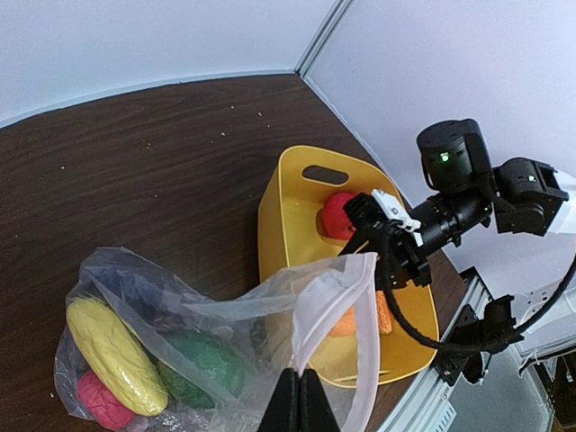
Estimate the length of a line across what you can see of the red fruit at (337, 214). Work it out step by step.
Physical span ≈ 7.2 cm
Endpoints: (336, 237), (340, 192)
Span in the image = √((340 − 336)² + (237 − 192)²) = 45 px
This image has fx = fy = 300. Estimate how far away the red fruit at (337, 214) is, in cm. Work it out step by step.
Distance = focal length × physical span / span in the image = 300 × 7.2 / 45 = 48.0 cm
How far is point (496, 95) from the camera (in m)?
0.488
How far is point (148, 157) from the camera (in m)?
0.424
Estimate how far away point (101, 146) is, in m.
0.393
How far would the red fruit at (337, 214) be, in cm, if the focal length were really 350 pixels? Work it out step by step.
Distance = focal length × physical span / span in the image = 350 × 7.2 / 45 = 56.0 cm
